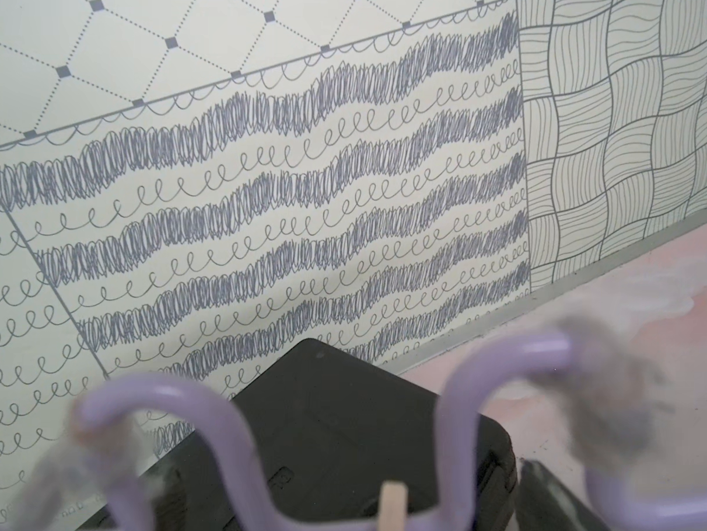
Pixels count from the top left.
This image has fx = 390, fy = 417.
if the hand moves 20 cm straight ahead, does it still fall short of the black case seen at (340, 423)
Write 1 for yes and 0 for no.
0

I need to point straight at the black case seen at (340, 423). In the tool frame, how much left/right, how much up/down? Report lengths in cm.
left: 0.6 cm / down: 10.8 cm

